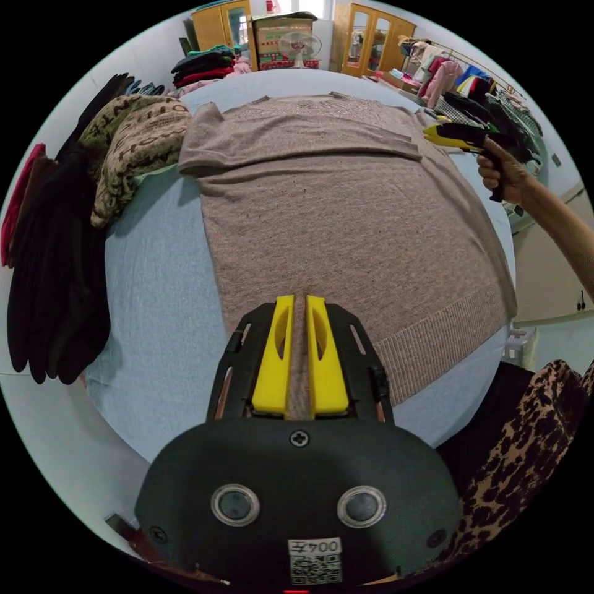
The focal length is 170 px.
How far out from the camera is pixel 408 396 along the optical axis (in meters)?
0.17

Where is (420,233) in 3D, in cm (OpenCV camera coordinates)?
(16.8, -9.7, 19.9)

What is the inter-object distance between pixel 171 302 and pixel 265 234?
0.15m

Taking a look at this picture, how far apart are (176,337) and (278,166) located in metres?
0.27

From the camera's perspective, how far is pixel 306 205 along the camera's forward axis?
20.0cm

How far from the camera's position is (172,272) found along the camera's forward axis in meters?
0.19

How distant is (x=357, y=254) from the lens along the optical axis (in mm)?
193

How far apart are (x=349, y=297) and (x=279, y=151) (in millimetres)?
244

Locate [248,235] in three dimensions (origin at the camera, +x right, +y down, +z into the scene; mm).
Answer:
(-62, -80, 194)

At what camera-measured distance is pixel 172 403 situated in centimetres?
16.9

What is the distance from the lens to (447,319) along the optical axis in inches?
7.24

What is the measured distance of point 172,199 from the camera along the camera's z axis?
0.21 m

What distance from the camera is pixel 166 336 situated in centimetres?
18.1

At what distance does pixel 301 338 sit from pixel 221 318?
0.302 feet

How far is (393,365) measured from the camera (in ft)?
0.58

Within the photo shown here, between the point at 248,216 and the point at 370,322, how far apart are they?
19.2 cm

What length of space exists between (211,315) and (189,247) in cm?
9.8

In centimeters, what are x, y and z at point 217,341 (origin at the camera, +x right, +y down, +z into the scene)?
(-9.4, 4.3, 18.2)
